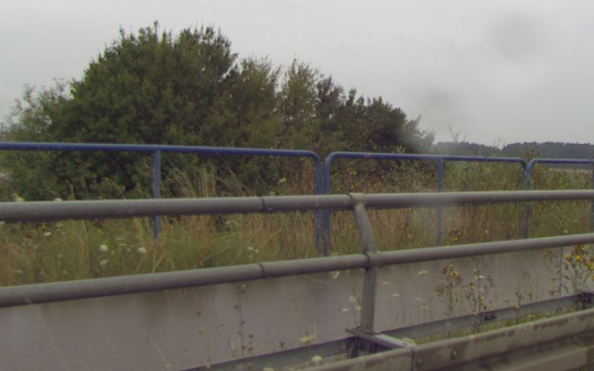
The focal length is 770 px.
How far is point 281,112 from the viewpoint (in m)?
37.5

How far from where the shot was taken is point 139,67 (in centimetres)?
3196

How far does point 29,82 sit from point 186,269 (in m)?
26.5

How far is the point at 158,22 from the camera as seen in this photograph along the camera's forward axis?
3338 cm

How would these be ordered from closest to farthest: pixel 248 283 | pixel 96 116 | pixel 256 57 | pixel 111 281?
pixel 111 281 → pixel 248 283 → pixel 96 116 → pixel 256 57

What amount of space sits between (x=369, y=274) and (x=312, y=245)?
0.70m

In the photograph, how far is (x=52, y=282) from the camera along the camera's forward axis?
609cm

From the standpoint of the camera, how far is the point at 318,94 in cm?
3724

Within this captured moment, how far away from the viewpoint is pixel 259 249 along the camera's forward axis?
757 cm

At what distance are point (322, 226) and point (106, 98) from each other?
74.9ft

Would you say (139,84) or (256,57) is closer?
(139,84)

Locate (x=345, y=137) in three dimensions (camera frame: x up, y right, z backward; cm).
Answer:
(230, 240, -3832)

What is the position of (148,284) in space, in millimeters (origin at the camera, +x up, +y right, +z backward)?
(-822, -1288, -6636)

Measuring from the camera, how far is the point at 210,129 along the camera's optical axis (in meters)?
30.7

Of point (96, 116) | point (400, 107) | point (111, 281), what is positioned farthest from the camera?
point (400, 107)

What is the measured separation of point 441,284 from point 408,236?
200 cm

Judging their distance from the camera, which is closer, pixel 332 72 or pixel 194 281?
pixel 194 281

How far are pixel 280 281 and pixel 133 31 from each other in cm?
2996

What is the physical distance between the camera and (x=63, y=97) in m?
34.0

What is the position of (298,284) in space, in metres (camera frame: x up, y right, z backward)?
(-0.94, 0.02, -7.56)

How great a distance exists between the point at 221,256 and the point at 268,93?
91.6 feet

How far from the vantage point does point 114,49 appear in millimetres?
32634

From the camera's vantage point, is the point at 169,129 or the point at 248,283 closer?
the point at 248,283
